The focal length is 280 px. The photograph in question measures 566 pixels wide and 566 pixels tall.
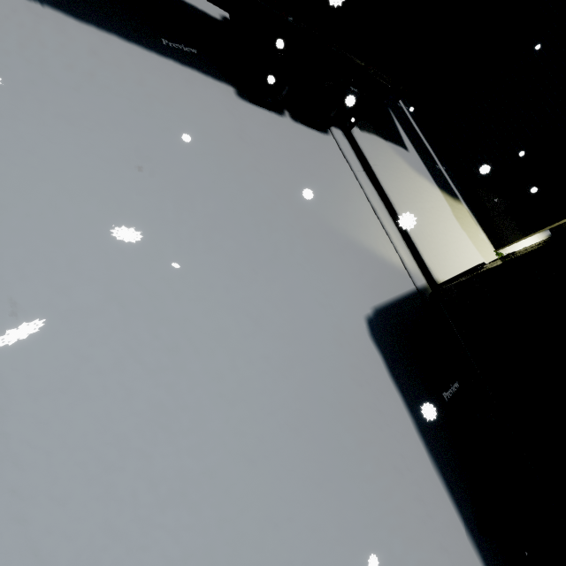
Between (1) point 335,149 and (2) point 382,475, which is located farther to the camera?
(1) point 335,149

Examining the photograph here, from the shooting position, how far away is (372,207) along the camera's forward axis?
6.41 metres

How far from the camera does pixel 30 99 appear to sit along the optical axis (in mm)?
3361

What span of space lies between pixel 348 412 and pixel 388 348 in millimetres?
1463

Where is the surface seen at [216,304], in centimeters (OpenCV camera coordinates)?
(-83, 27, 354)

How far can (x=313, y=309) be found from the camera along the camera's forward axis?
14.2ft

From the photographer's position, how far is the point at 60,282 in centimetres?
278

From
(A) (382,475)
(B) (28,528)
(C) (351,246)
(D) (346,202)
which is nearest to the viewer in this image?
(B) (28,528)

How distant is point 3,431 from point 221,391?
177 cm

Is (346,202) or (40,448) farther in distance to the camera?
(346,202)

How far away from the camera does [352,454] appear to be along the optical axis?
145 inches

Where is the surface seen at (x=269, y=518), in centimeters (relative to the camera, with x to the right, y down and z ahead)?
(-14, 241, 289)

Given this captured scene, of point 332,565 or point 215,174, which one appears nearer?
point 332,565

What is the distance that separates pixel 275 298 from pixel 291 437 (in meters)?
1.76

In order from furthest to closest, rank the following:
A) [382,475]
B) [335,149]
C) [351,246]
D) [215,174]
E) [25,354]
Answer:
1. [335,149]
2. [351,246]
3. [215,174]
4. [382,475]
5. [25,354]

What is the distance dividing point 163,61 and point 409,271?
237 inches

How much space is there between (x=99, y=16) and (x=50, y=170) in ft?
10.6

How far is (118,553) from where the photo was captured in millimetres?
2258

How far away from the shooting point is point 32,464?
221 centimetres

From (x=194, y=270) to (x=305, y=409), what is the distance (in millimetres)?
2262

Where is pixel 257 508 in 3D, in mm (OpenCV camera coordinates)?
(-257, 2302, 2883)

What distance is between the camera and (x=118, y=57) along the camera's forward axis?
14.2 feet

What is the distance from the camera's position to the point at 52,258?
111 inches
